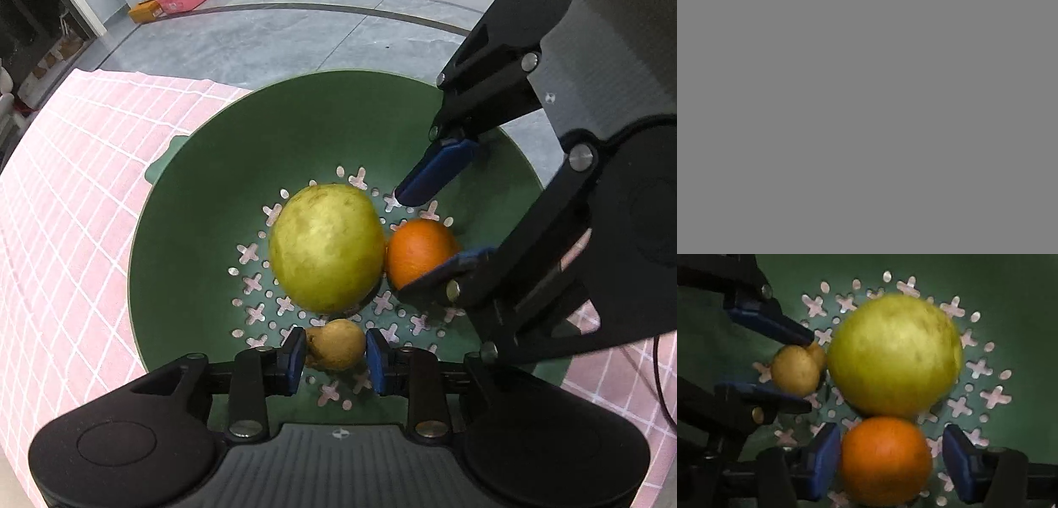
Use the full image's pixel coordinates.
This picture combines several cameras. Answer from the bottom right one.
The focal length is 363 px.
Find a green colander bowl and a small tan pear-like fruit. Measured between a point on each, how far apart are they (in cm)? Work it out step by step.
Green colander bowl: at (1018, 273), depth: about 18.0 cm
Small tan pear-like fruit: at (796, 370), depth: about 19.7 cm
Difference in the image plane: about 13.0 cm
Depth difference = 19.7 - 18.0 = 1.7 cm
Straight-line distance = sqrt(difference in the image plane^2 + depth difference^2) = sqrt(13.0^2 + 1.7^2) = 13.1 cm
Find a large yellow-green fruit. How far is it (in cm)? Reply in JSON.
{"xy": [894, 354], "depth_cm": 16.1}
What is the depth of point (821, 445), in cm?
11.6
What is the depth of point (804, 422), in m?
0.210
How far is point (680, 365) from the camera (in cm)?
15.9
